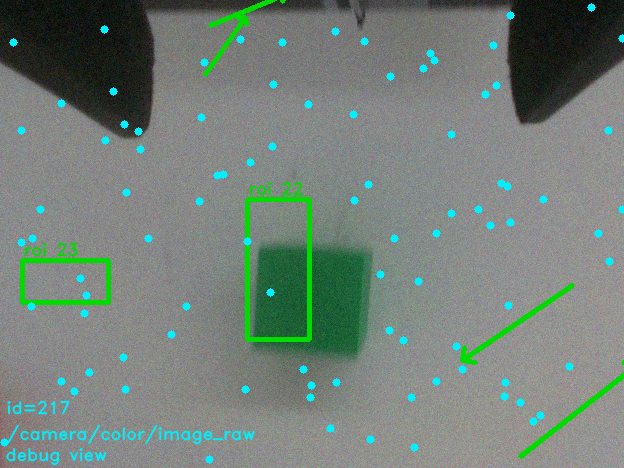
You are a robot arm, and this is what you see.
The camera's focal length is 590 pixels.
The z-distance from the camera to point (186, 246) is 33.2 centimetres.
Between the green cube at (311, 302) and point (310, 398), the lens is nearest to the green cube at (311, 302).
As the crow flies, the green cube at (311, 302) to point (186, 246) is 9.7 centimetres.
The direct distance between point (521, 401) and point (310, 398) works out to 11.2 centimetres.
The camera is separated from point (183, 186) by 33.1 centimetres.
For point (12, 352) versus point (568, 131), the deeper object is point (12, 352).
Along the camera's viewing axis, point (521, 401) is 30.3 centimetres out.
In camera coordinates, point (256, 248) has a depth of 32.5 centimetres.
